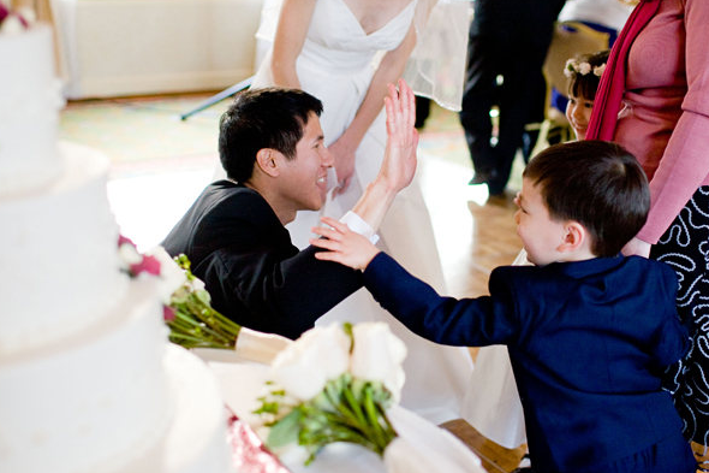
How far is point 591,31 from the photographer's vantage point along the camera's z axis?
16.9 ft

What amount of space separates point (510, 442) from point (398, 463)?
1334mm

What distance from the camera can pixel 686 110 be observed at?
165 cm

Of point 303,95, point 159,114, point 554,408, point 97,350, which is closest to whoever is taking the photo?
point 97,350

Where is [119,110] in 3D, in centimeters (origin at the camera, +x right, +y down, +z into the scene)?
(-201, -108, 751)

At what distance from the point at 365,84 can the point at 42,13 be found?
513 cm

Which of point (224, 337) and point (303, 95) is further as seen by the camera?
point (303, 95)

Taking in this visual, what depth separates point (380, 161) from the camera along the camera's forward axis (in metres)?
2.84

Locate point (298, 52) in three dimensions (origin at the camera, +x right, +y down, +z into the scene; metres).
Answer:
(-0.18, -0.58, 2.75)

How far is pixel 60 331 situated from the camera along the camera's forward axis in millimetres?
1009

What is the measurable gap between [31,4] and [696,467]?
6900 millimetres

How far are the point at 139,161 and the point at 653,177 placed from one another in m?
4.60

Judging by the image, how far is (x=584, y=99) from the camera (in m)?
2.60

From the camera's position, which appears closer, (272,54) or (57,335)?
(57,335)

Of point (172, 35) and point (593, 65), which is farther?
point (172, 35)

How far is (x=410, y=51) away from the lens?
296cm

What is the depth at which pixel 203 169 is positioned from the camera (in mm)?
5741

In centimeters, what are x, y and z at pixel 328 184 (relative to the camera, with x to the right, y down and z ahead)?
(-8, -16, 276)

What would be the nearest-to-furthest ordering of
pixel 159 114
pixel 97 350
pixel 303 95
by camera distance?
pixel 97 350 < pixel 303 95 < pixel 159 114

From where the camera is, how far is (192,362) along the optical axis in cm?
132

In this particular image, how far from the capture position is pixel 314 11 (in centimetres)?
274

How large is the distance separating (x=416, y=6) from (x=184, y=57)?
5.76 metres

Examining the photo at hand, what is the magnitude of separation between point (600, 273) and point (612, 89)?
20.5 inches
